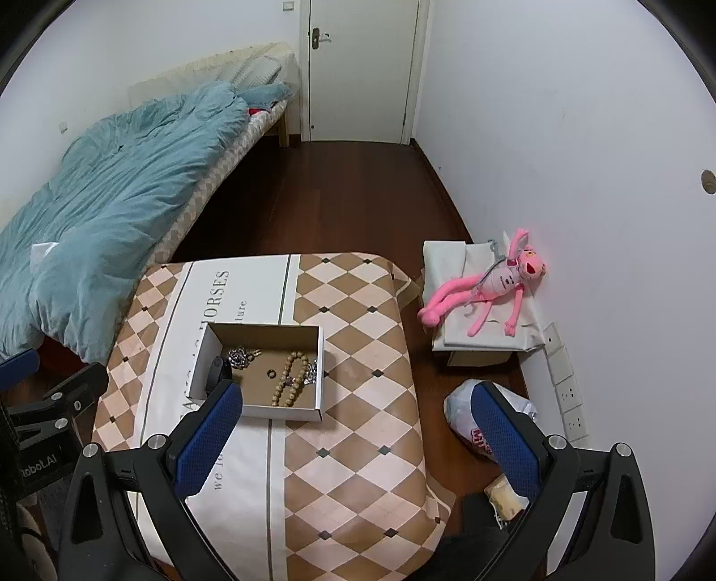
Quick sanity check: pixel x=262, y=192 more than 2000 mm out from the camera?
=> No.
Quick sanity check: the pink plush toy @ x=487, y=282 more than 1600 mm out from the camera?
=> No.
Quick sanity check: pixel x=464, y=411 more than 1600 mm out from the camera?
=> No.
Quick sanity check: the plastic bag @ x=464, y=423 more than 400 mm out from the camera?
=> Yes.
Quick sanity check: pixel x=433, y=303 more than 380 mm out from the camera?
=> Yes.
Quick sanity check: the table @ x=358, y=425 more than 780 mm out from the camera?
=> No.
